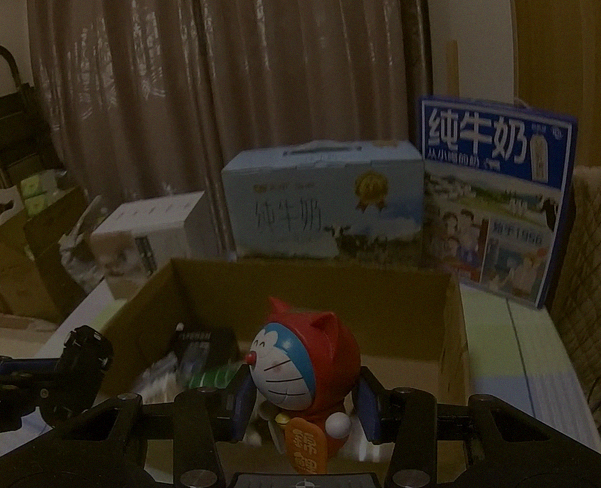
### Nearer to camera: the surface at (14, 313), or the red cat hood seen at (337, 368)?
the red cat hood seen at (337, 368)

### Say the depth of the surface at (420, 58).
44.5 inches

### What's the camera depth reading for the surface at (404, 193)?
18.4 inches

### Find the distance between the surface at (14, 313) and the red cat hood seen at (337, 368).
57.3 inches

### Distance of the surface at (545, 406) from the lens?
12.1 inches

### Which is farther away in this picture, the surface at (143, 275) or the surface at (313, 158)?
the surface at (143, 275)

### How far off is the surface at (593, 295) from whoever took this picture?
19.1 inches

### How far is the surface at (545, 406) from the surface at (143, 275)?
23.9 inches

